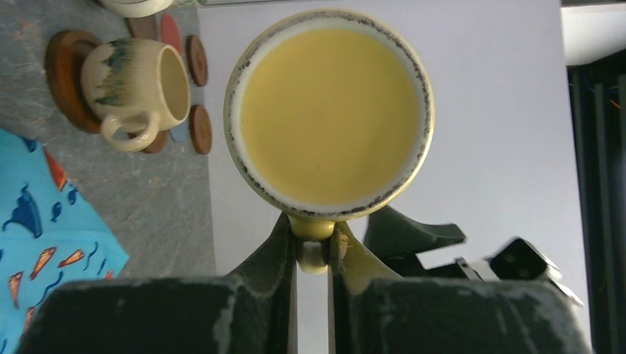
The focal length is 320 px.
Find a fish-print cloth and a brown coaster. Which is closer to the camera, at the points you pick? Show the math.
Fish-print cloth: at (59, 246), depth ≈ 24.0 cm
Brown coaster: at (72, 44), depth ≈ 31.9 cm
Compare the depths: 24.0 < 31.9
Closer to the camera: fish-print cloth
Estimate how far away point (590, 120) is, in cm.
202.3
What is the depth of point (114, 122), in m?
0.323
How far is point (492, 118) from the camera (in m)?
0.798
